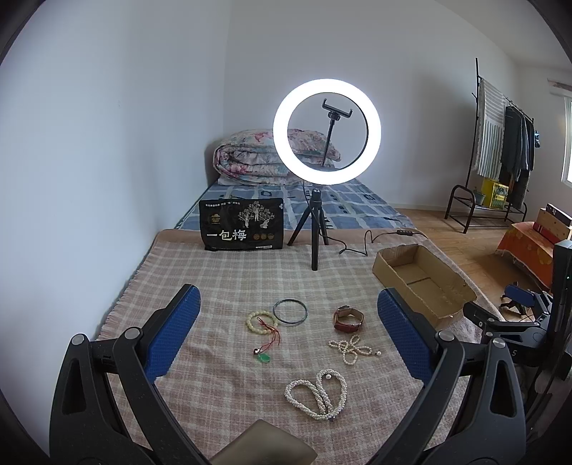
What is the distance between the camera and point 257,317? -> 0.406 meters
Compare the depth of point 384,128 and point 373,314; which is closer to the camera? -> point 373,314
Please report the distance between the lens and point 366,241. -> 0.694 meters
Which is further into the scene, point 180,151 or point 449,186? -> point 449,186
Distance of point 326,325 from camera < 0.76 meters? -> yes
